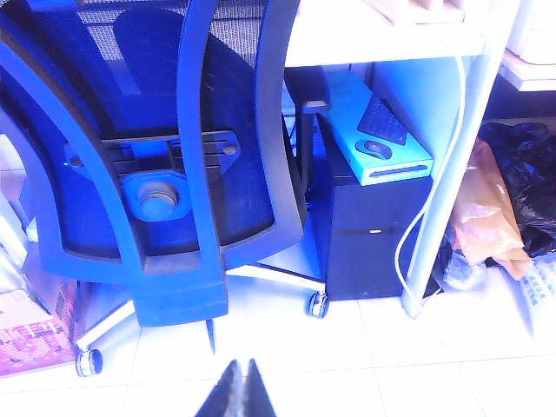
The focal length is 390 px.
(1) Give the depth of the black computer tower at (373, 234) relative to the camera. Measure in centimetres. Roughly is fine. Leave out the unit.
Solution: 93
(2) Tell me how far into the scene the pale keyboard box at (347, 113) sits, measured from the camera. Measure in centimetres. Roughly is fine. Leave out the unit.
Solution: 97
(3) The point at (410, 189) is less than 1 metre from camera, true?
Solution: Yes
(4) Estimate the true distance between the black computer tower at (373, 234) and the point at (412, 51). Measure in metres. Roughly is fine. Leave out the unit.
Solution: 0.44
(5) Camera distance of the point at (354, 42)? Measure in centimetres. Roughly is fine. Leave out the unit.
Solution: 61
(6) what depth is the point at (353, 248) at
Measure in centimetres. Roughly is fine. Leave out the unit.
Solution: 97
